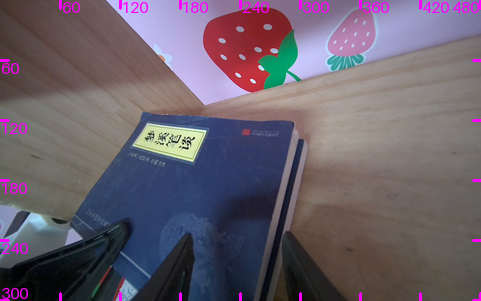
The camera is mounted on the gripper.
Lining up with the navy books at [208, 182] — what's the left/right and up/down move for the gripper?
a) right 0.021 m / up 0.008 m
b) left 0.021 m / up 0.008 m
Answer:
b) left 0.021 m / up 0.008 m
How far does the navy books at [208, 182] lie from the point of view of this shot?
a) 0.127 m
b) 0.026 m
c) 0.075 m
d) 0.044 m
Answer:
a) 0.127 m
